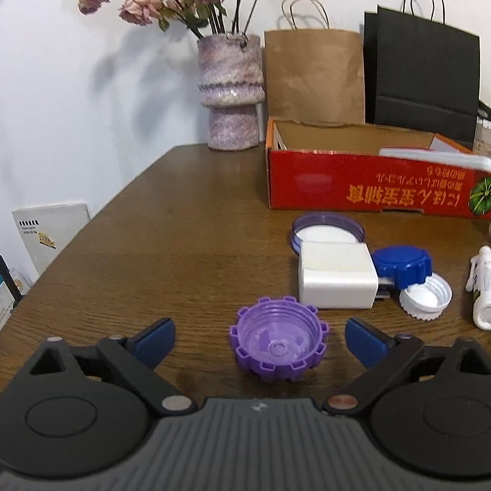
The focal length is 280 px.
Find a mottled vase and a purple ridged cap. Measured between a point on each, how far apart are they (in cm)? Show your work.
Mottled vase: at (230, 92), depth: about 45.8 cm
Purple ridged cap: at (278, 345), depth: about 14.7 cm
Difference across the image: about 34.5 cm
Depth difference = 45.8 - 14.7 = 31.1 cm
Straight-line distance = sqrt(difference across the image^2 + depth difference^2) = sqrt(34.5^2 + 31.1^2) = 46.4 cm
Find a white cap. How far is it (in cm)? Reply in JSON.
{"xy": [426, 297], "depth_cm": 17.2}
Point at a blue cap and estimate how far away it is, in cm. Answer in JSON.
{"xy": [401, 263], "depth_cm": 18.1}
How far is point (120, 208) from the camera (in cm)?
33.9
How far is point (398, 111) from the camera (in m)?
0.461
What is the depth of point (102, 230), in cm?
29.3
